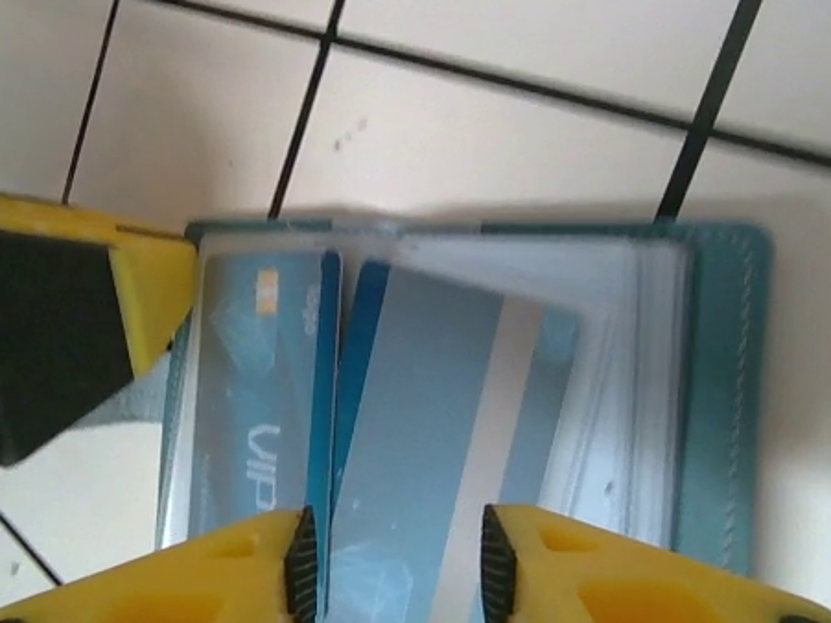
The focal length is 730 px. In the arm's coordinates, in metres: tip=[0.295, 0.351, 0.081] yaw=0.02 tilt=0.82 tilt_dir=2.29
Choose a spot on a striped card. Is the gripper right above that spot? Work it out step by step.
Striped card: pixel (439, 400)
Spot straight below the gripper: (564, 485)
Error right in the picture: about -0.026 m
Error up in the picture: about 0.016 m
Picture right, in the arm's axes = (cos(yaw), sin(yaw)) = (cos(0.02), sin(0.02)) = (1.000, 0.020)
Picture up, in the arm's axes = (-sin(yaw), cos(yaw)) = (-0.020, 1.000)
Move = error right * picture right + error up * picture up = -0.026 * (1.000, 0.020) + 0.016 * (-0.020, 1.000) = (-0.026, 0.015) m
Target = tip + move = (0.295, 0.351) + (-0.026, 0.015) = (0.269, 0.366) m
Distance to move = sqrt((-0.026)^2 + 0.015^2) = 0.030 m
Lined up (within 0.02 m)? 0.030 >= 0.02, so no
